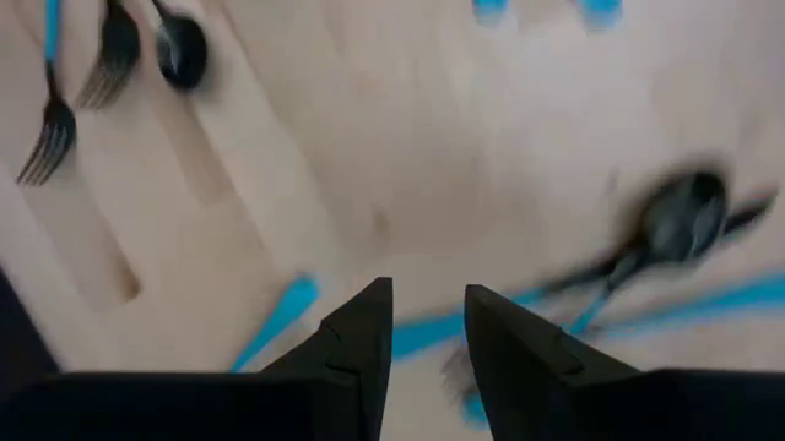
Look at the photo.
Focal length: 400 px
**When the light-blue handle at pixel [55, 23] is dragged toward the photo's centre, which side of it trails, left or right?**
left

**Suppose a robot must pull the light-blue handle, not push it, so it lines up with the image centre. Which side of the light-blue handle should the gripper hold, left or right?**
right

